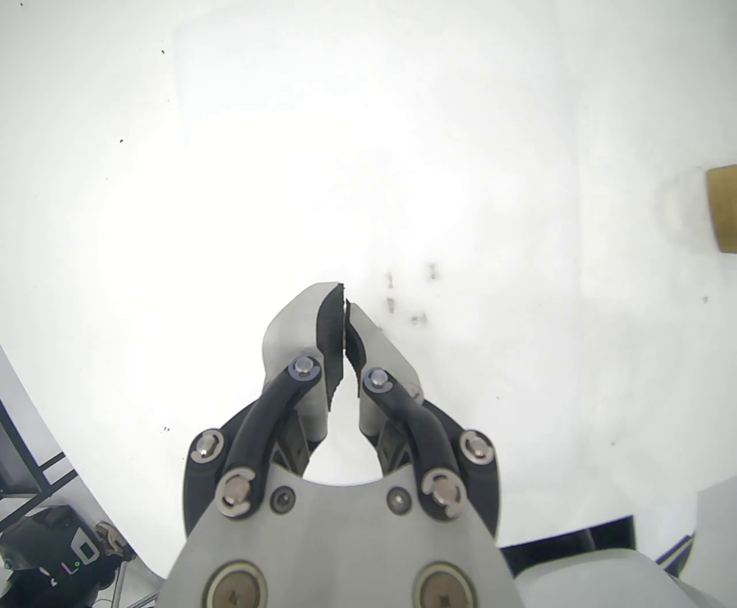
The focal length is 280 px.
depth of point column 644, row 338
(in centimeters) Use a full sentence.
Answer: The scene depth at point column 644, row 338 is 14.6 centimeters.
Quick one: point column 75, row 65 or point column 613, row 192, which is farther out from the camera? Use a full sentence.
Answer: Checking point column 613, row 192 against point column 75, row 65, the farther from the camera turns out to be point column 75, row 65.
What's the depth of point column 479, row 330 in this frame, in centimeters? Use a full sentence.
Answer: Along the camera's viewing axis, point column 479, row 330 is 16.4 centimeters out.
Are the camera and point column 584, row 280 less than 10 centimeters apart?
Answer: No
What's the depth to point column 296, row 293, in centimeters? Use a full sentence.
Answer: From the viewpoint of this photo, point column 296, row 293 is 17.9 centimeters away.
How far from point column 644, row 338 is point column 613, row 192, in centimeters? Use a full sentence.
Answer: The actual distance between point column 613, row 192 and point column 644, row 338 is close to 8.5 centimeters.
